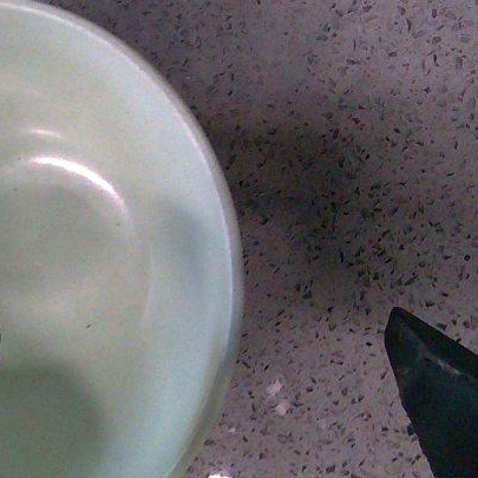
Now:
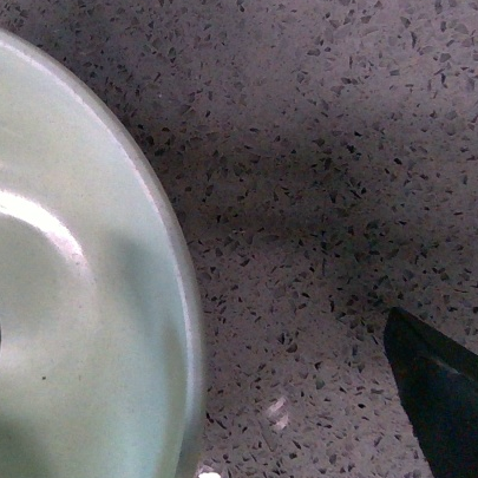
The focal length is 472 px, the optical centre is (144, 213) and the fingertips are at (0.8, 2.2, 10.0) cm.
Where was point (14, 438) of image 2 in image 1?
[63, 378]
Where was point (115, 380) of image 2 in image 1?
[154, 324]
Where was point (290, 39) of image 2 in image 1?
[301, 27]
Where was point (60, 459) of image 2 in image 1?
[106, 394]
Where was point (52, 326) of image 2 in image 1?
[95, 280]
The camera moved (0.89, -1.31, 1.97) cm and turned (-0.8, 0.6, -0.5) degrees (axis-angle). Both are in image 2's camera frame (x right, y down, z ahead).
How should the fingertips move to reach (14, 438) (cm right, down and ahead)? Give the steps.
Match in image 1: (63, 378)
Lens distortion: small
With the camera's turn undone = (63, 378) rotated by (0.8, -0.6, 0.5) degrees = (57, 370)
Parallax in y = 370 - 438 = -68 px
Pixels from centre = 370 - 213 = 157 px
Depth = (focal length * move down - pixels from centre * move ahead) / parallax = (472 * (-1.31) - 157 * 1.97) / (-68) = (-618.32 - 309.29) / (-68) = -927.61 / (-68) = 13.6 cm
Right of the camera = (x - centre x) * depth / focal length = (14 - 144) * 13.6 / 472 = -3.7 cm
Down from the camera = (y - centre y) * depth / focal length = (438 - 213) * 13.6 / 472 = 6.5 cm
Offset = (right, down, depth) - fingertips = (-3.7, 6.5, 13.6) - (0.8, 2.2, 10.0) = (-4.5, 4.3, 3.6) cm
Between the fingers? no
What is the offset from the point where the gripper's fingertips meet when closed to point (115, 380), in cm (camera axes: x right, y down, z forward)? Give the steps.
Match in image 1: (154, 324)
Lens distortion: small
With the camera's turn undone = (154, 324) rotated by (0.8, -0.6, 0.5) degrees = (148, 317)
Parallax in y = 317 - 380 = -63 px
Pixels from centre = 317 - 213 = 104 px
Depth = (focal length * move down - pixels from centre * move ahead) / parallax = (472 * (-1.31) - 104 * 1.97) / (-63) = (-618.32 - 204.88) / (-63) = -823.2 / (-63) = 13.1 cm
Right of the camera = (x - centre x) * depth / focal length = (115 - 144) * 13.1 / 472 = -0.8 cm
Down from the camera = (y - centre y) * depth / focal length = (380 - 213) * 13.1 / 472 = 4.6 cm
Offset = (right, down, depth) - fingertips = (-0.8, 4.6, 13.1) - (0.8, 2.2, 10.0) = (-1.6, 2.4, 3.1) cm
Between the fingers? no
